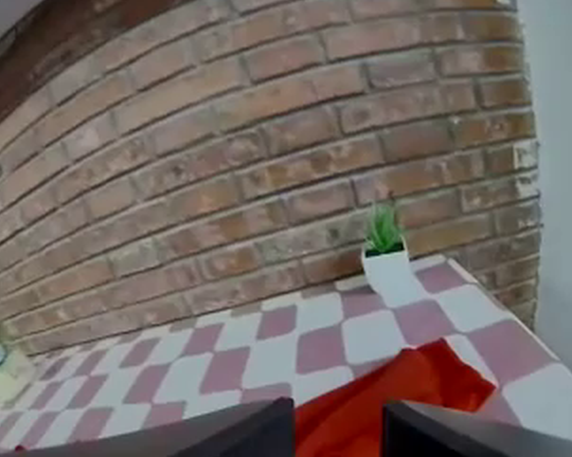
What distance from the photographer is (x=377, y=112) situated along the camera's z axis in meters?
0.428

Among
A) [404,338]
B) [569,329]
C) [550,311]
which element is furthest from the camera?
[550,311]

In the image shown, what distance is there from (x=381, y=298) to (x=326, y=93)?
1.080ft

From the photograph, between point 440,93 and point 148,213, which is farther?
point 148,213

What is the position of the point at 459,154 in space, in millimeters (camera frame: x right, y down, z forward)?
(289, -134, 426)

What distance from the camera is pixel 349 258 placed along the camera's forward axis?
19.40 inches

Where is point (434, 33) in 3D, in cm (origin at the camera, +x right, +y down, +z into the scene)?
(22.5, -32.7, 38.2)

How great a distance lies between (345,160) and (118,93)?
1.335 feet

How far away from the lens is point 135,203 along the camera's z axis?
50.8cm

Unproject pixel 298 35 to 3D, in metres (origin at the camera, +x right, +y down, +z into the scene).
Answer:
(0.009, -0.303, 0.412)

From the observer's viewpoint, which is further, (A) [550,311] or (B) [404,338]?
(A) [550,311]

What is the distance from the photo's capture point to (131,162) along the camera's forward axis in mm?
488

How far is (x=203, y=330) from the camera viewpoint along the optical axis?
1.614 ft

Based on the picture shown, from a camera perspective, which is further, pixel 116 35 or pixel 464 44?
pixel 116 35

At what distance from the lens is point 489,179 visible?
0.428 m

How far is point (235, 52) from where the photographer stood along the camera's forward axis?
1.401 ft

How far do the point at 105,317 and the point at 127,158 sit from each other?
0.347 meters

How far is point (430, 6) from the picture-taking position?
1.216 feet

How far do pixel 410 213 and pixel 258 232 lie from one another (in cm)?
26.5

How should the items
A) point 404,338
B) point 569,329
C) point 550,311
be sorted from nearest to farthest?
point 404,338, point 569,329, point 550,311

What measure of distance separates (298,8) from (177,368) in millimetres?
583

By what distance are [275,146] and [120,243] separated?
346 millimetres

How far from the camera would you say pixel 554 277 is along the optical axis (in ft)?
1.331
